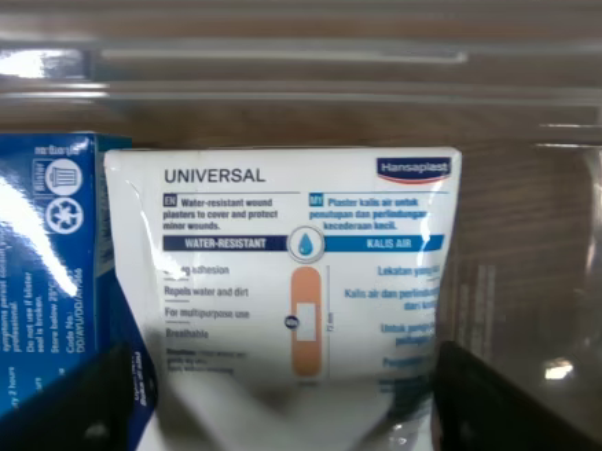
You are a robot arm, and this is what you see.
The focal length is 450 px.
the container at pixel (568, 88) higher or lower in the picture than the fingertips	higher
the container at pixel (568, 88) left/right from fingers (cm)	right: 8.8
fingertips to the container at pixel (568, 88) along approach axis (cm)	6.9
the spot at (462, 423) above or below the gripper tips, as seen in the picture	below
